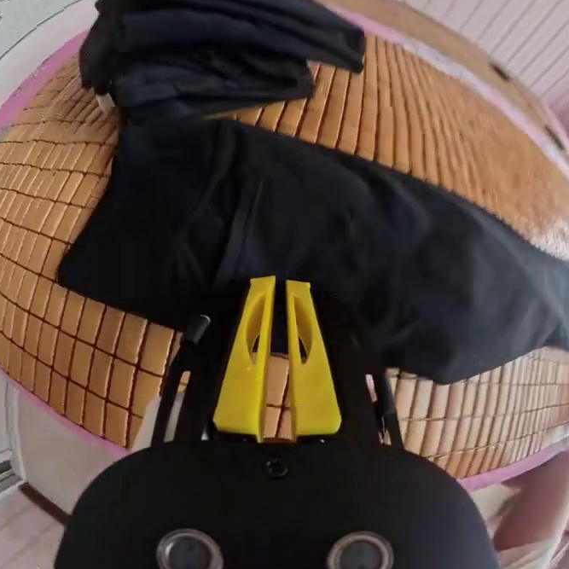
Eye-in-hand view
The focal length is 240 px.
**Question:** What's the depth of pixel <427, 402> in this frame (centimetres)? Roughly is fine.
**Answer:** 19 centimetres

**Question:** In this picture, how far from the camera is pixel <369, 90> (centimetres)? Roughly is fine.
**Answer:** 28 centimetres

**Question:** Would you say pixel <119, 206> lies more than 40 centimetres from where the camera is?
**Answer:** no

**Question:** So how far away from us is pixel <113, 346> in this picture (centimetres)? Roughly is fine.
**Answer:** 17 centimetres

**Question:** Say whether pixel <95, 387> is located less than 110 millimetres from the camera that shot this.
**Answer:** no

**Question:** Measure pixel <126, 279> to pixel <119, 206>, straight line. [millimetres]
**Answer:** 67 millimetres

